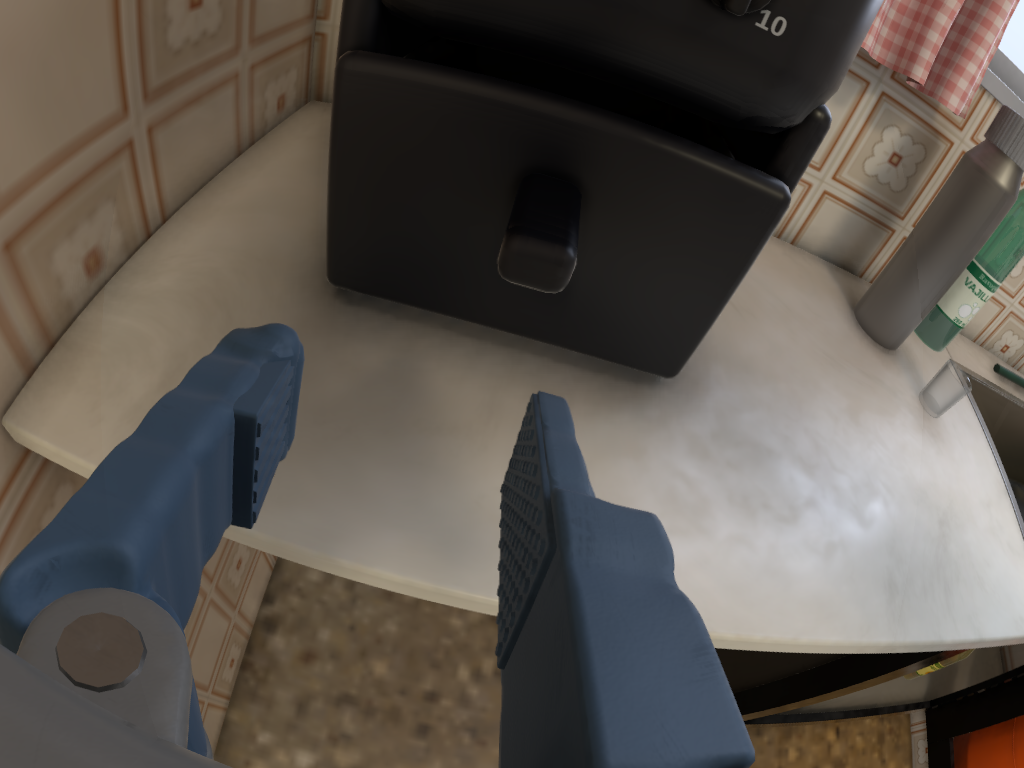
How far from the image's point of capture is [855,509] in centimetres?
33.7

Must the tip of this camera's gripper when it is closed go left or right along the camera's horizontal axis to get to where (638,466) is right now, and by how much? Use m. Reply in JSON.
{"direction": "right", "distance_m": 0.078}

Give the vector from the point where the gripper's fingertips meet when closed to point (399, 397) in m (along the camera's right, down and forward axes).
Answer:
(-0.067, -0.008, 0.162)

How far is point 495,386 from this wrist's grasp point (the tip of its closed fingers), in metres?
0.19

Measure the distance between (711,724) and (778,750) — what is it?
1316 mm

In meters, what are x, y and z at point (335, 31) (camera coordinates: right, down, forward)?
(-0.203, -0.404, 0.483)

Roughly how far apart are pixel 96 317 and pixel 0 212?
111mm

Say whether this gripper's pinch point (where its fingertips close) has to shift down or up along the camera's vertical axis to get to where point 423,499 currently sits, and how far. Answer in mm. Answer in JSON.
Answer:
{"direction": "down", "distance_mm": 45}

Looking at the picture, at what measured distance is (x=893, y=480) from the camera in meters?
0.37

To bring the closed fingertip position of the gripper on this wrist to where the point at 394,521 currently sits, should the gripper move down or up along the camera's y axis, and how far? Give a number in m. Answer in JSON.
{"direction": "down", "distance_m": 0.054}

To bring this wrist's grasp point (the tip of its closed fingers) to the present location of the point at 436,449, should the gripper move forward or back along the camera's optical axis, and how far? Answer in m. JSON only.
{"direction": "forward", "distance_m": 0.146}

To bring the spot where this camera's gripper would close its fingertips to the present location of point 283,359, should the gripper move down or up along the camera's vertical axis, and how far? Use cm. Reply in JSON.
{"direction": "up", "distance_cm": 2.1}

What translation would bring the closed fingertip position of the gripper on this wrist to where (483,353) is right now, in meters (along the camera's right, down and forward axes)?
(-0.019, -0.036, 0.201)

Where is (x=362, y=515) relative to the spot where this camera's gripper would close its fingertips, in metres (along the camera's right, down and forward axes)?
(-0.077, 0.051, 0.110)

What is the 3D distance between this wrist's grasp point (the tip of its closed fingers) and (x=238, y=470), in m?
0.07

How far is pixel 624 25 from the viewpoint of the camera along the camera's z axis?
0.19 m

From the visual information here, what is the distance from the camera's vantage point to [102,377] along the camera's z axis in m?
0.26

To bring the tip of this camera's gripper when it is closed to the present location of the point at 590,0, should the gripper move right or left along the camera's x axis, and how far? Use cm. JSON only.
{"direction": "right", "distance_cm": 3.4}

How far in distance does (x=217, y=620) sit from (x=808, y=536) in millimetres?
794

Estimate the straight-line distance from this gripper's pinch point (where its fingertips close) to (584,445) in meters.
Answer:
0.18
